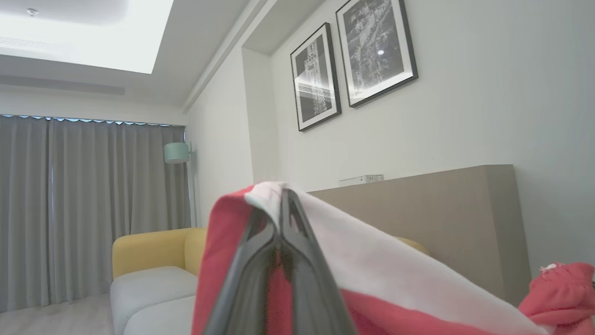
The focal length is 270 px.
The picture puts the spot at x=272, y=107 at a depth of 233 cm.
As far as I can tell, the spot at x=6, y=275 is 240 cm from the camera.
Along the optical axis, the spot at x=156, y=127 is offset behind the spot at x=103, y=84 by 63 cm.
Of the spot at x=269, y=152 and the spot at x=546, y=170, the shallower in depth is the spot at x=546, y=170.
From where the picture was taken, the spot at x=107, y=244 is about 299 cm away.
